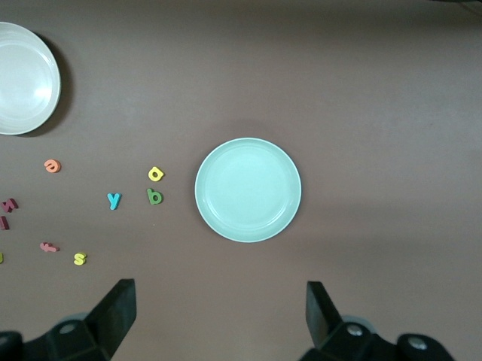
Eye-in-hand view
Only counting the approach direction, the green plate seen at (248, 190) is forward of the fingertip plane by 15.9in.
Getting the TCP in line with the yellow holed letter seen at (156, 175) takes 6.1in to the left and 0.9in up.
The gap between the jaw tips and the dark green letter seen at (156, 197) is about 17.6in.
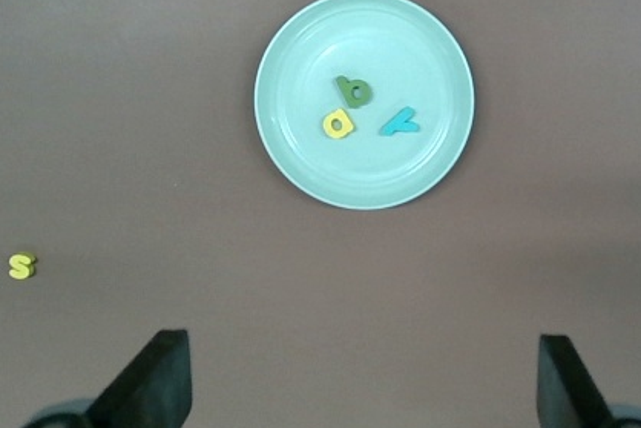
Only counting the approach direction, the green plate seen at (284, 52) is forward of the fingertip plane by 15.4in.
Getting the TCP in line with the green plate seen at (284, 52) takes 3.9in to the left and 3.4in up.
